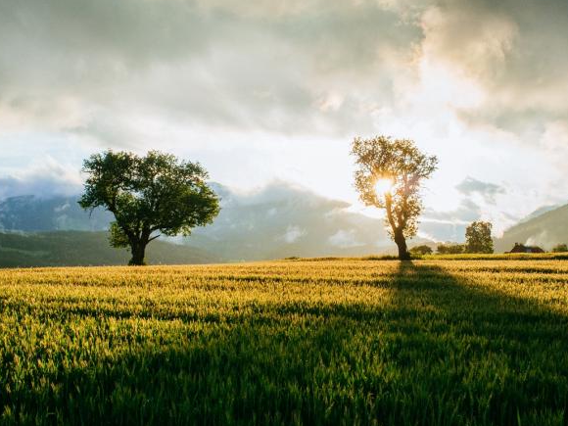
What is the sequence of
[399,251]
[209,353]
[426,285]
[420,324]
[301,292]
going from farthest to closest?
1. [399,251]
2. [426,285]
3. [301,292]
4. [420,324]
5. [209,353]

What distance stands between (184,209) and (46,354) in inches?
2111

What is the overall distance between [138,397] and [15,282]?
13.3m

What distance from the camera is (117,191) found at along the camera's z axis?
54.8 meters

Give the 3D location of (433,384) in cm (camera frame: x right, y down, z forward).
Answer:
(133, 153, 358)

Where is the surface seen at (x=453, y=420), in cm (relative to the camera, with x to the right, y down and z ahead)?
(119, 145, 283)

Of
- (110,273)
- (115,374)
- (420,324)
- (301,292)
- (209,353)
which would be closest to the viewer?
(115,374)

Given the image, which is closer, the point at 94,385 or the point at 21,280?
the point at 94,385

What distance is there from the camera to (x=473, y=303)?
9.53m

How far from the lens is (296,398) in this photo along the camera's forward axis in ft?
10.4

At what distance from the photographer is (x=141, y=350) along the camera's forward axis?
4.62 metres

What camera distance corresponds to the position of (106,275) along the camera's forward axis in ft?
54.7

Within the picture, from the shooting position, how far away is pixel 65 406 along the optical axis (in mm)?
3074

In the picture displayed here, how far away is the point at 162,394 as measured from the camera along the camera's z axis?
125 inches

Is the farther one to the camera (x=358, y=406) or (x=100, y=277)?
(x=100, y=277)

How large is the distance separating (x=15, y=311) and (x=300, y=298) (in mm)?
5892

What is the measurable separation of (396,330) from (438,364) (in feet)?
6.72

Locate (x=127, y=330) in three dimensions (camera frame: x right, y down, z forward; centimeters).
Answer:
(-226, 169, 577)

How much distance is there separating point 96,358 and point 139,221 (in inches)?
2199

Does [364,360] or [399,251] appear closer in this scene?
[364,360]

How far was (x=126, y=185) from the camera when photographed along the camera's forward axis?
5573 centimetres

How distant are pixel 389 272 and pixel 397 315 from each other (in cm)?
1310

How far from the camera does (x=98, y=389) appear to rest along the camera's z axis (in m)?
3.27
